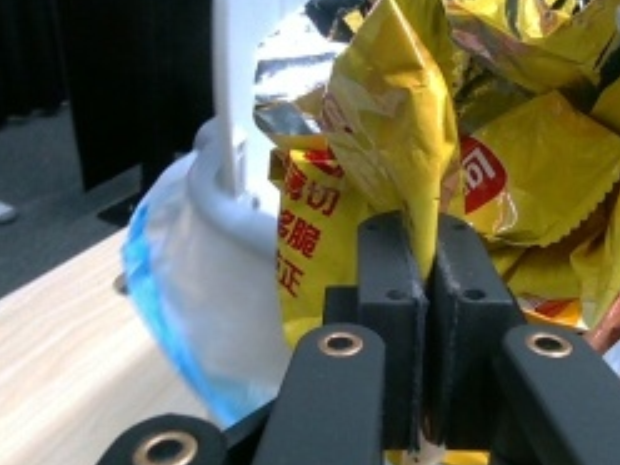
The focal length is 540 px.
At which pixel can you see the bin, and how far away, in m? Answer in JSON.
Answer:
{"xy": [208, 231], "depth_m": 0.230}

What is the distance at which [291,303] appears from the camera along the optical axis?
141mm

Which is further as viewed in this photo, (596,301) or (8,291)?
(8,291)

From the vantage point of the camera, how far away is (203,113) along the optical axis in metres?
1.92

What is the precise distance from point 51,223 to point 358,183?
6.330 feet

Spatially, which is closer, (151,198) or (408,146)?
(408,146)

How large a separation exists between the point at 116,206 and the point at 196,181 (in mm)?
1840

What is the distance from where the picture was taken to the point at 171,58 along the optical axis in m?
1.70

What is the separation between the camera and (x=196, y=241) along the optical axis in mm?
238

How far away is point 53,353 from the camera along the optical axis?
0.48 metres

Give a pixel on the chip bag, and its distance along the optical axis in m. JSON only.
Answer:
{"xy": [533, 156], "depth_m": 0.114}

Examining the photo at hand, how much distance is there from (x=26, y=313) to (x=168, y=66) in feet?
4.35

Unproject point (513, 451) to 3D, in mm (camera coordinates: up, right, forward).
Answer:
(-29, 27, 71)

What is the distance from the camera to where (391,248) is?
0.09 m

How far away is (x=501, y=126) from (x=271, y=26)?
13.5 centimetres

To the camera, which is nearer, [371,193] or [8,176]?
[371,193]

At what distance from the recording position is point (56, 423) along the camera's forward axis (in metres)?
0.42

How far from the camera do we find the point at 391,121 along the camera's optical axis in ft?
0.31

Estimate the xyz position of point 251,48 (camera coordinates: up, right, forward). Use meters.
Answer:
(0.070, -0.022, 0.209)
